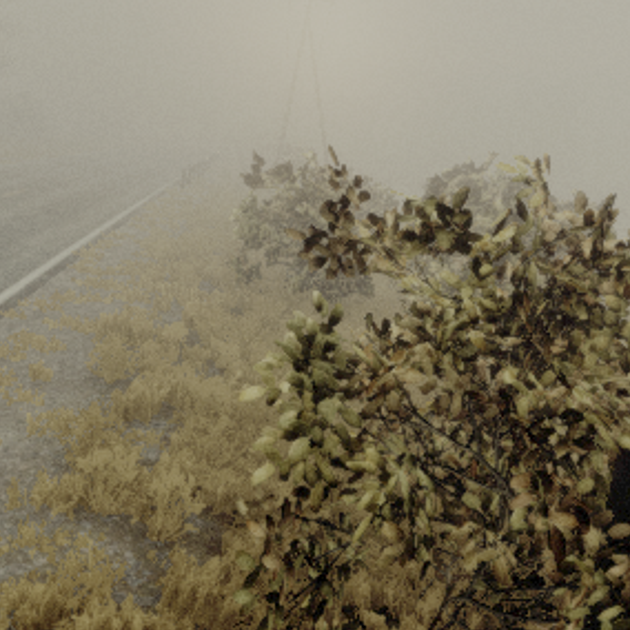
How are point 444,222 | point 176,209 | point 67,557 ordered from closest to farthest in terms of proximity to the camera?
point 444,222 < point 67,557 < point 176,209

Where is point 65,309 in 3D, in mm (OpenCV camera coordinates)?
(-4285, -239, 12965)

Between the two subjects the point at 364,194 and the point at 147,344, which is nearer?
the point at 364,194

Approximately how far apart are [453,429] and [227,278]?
34.4 ft

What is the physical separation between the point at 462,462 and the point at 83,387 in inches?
231

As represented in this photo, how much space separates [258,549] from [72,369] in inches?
211

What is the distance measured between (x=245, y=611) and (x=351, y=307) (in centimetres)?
1028

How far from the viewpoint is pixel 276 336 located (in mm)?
11938

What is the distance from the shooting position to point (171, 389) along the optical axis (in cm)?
963

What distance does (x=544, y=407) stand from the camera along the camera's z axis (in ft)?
15.4

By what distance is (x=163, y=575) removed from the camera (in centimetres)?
636

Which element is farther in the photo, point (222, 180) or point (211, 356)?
point (222, 180)

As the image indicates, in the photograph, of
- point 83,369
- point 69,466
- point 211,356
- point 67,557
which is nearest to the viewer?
point 67,557

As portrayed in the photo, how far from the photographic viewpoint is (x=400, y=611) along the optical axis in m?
6.34

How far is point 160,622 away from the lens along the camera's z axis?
5.46m

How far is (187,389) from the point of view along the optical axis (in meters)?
9.45

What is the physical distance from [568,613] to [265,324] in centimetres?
880

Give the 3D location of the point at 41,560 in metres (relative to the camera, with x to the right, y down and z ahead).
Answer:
(-2.12, 1.83, 6.32)

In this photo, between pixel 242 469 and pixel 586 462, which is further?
pixel 242 469

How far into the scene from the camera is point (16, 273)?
14.2 m

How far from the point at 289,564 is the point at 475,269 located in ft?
7.01
